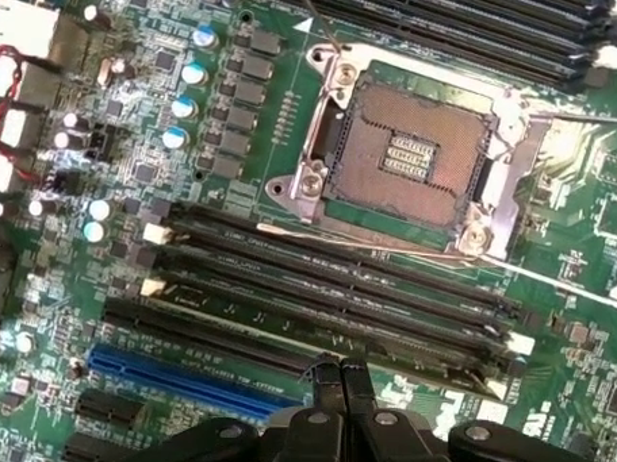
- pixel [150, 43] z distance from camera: 0.210 meters.
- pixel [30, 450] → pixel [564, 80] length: 0.267 meters.
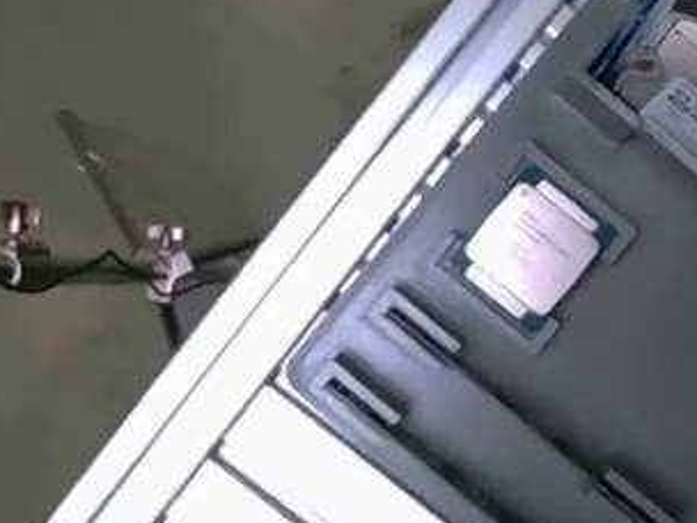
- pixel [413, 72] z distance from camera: 0.375 meters.
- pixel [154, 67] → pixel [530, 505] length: 1.033 meters.
